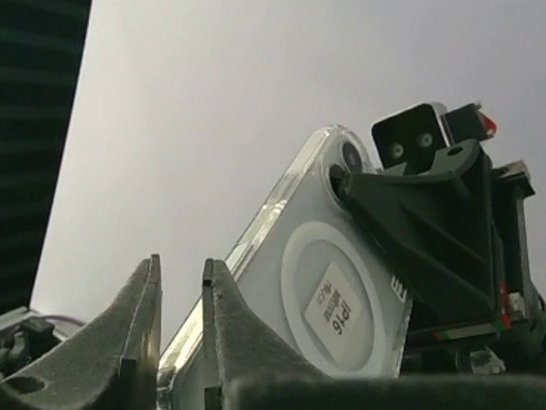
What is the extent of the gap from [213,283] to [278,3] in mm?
656

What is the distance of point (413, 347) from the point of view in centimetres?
26.0

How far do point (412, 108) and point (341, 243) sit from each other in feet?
0.539

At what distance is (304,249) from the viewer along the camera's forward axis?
183 millimetres

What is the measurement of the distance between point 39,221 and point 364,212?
293.8cm

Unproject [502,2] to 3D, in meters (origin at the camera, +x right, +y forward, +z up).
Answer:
(0.243, 0.639, 0.216)

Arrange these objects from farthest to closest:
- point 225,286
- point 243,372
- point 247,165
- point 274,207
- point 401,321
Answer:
point 247,165
point 401,321
point 274,207
point 225,286
point 243,372

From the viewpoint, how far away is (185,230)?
0.818 meters

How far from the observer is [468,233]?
262 mm

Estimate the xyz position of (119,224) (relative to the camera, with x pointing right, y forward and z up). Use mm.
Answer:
(-232, 857, -29)

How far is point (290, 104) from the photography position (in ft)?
2.416

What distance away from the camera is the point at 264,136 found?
75.5 cm

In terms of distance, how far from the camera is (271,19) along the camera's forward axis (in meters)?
0.728

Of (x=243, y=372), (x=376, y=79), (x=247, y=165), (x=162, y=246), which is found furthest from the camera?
(x=162, y=246)

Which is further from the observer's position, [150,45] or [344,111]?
[150,45]

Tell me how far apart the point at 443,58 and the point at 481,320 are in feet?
1.611

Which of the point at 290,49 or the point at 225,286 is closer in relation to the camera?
the point at 225,286

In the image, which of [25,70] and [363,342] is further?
[25,70]

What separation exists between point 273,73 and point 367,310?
57.3 cm

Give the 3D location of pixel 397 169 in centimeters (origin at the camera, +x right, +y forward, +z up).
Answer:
(6.4, 31.2, 1.9)

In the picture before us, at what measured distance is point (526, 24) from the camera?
0.635 m

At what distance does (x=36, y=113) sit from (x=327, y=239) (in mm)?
2659

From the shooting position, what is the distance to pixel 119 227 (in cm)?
85.8
